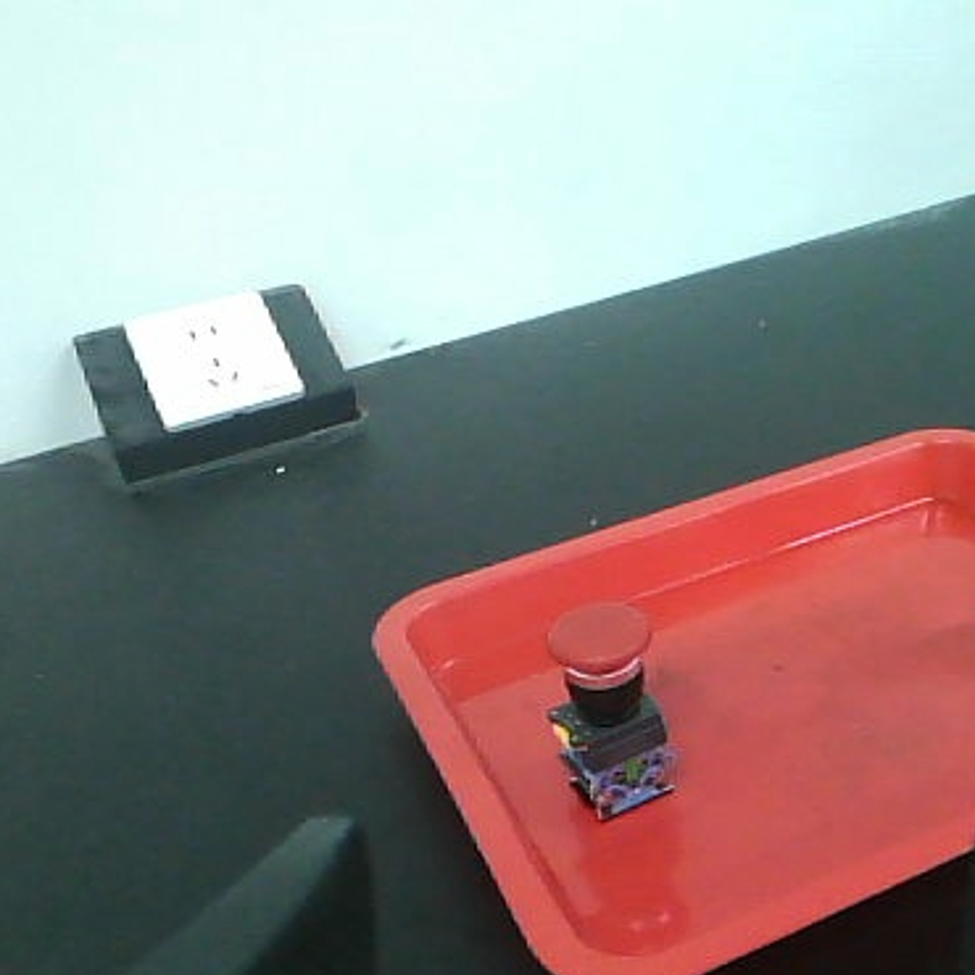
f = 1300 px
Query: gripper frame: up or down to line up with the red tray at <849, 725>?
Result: Down.
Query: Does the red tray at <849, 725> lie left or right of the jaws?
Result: Right.
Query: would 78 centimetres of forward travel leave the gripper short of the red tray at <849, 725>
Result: No.
